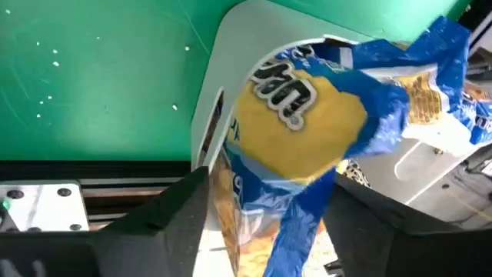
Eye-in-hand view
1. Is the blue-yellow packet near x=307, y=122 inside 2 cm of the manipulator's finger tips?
Nope.
